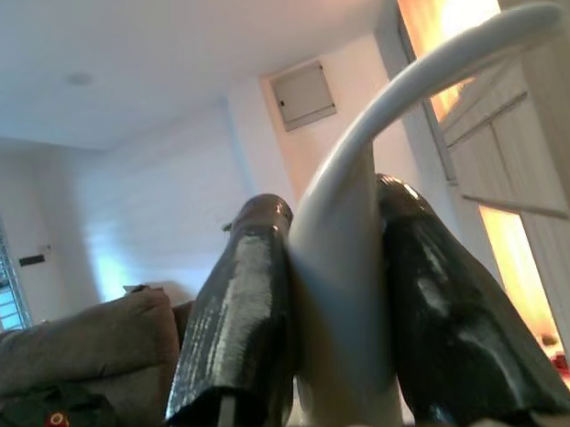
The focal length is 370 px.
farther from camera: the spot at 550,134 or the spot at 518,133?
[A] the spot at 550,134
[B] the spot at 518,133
[B] the spot at 518,133
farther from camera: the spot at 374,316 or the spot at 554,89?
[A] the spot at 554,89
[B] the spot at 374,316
[A] the spot at 554,89
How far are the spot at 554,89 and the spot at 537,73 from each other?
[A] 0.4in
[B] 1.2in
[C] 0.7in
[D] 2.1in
[D] 2.1in
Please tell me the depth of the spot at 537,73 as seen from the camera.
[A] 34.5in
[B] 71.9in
[A] 34.5in
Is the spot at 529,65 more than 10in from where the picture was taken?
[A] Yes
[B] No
[A] Yes
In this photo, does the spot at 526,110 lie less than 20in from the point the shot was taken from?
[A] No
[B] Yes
[A] No
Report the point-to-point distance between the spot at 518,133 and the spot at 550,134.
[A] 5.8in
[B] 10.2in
[A] 5.8in
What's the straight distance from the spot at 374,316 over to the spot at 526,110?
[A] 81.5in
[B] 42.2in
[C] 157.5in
[B] 42.2in
